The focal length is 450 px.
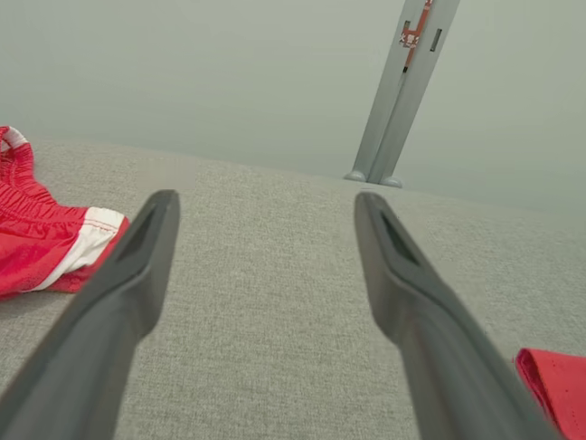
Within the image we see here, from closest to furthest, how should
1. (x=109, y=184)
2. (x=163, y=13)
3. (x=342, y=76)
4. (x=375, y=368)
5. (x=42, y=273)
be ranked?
1. (x=42, y=273)
2. (x=375, y=368)
3. (x=109, y=184)
4. (x=163, y=13)
5. (x=342, y=76)

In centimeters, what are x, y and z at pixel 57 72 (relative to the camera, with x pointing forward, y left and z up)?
(64.9, 37.2, 23.2)

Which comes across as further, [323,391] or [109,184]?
[109,184]

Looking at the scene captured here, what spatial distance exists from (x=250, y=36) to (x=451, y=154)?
398mm

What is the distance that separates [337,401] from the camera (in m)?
0.237

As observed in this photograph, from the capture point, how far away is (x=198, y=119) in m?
0.710

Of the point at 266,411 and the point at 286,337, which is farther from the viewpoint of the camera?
the point at 286,337

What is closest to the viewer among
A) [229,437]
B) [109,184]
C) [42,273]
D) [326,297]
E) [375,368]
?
[229,437]

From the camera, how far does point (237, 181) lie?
0.409 metres

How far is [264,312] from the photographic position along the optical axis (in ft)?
0.895

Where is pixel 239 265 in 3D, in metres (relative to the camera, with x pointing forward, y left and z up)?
(0.302, 0.037, -0.031)

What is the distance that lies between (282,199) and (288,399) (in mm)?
195

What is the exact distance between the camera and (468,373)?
0.068 m

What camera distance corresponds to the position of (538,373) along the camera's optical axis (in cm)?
26.9

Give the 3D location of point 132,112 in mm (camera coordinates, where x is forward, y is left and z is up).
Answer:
(694, 263, 176)

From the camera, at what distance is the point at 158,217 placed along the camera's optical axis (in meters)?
0.091

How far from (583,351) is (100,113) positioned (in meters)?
0.686

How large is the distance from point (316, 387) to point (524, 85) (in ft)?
2.194

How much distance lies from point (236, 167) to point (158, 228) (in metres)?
0.351

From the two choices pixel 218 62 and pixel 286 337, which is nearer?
pixel 286 337

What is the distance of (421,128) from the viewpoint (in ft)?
2.464

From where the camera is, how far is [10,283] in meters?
0.222
